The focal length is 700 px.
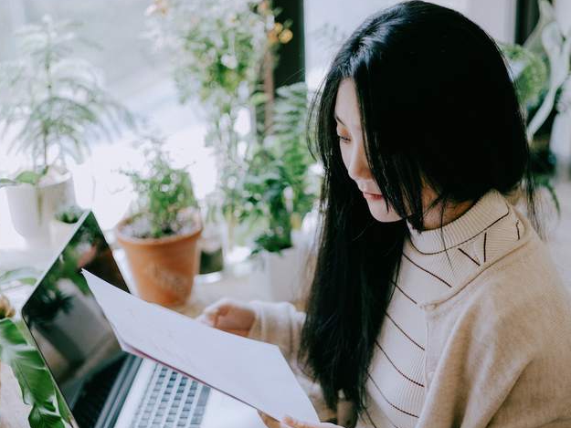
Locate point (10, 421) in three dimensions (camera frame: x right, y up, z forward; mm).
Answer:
(-414, -312, 1040)

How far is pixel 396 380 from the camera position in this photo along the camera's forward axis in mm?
965

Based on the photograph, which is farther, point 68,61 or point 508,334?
point 68,61

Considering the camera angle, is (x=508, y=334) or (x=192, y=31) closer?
(x=508, y=334)

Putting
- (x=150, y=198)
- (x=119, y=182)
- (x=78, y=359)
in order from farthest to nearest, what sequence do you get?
(x=119, y=182), (x=150, y=198), (x=78, y=359)

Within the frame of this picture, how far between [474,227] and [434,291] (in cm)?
11

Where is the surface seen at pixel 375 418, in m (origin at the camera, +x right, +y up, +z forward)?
(0.13, -0.31, 1.04)

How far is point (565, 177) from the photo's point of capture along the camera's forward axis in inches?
71.2

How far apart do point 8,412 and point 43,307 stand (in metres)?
0.25

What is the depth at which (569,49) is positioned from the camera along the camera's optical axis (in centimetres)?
152

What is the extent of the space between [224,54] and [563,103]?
35.6 inches

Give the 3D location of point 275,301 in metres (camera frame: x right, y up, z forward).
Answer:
(-0.02, -0.17, 1.37)

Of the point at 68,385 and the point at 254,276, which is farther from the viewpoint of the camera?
the point at 254,276

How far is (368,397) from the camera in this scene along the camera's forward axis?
41.4 inches

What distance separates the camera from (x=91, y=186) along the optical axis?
1498 mm

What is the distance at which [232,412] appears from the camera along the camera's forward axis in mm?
1032

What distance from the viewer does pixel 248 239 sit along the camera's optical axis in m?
1.54

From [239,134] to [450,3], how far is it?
0.80 metres

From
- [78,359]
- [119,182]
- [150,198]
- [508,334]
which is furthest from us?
[119,182]

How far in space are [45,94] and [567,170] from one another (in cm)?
131

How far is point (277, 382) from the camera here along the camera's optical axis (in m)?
0.96

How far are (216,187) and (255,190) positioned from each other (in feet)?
0.48

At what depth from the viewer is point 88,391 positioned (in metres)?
0.98
